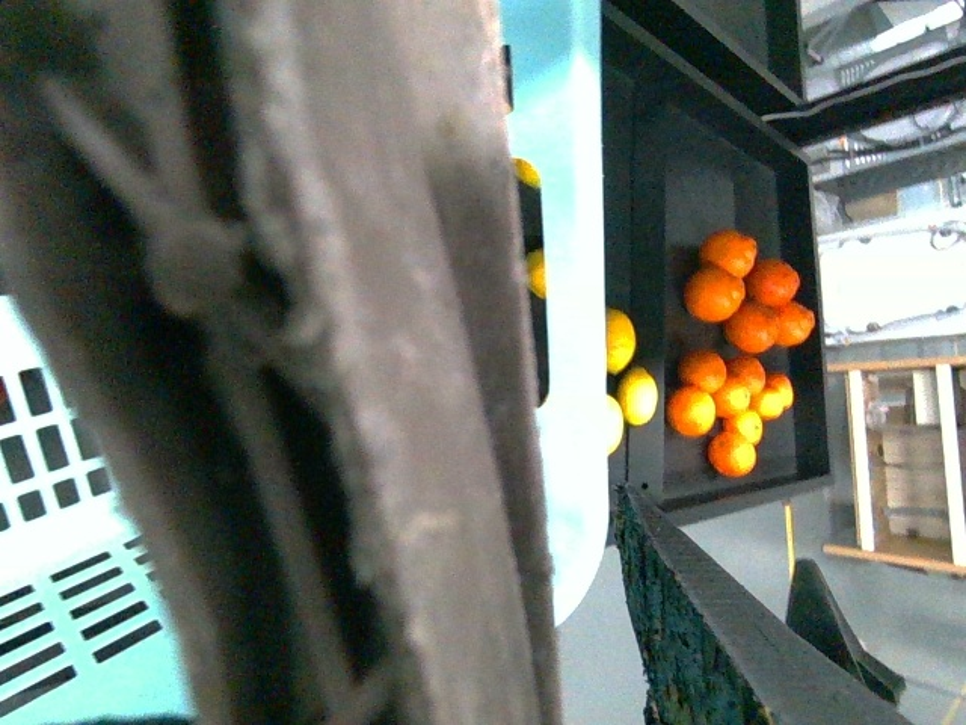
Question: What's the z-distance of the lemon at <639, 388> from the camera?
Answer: I'd say 78.0 cm.

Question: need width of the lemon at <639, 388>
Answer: 5.1 cm wide.

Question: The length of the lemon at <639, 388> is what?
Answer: That's around 7.7 cm.

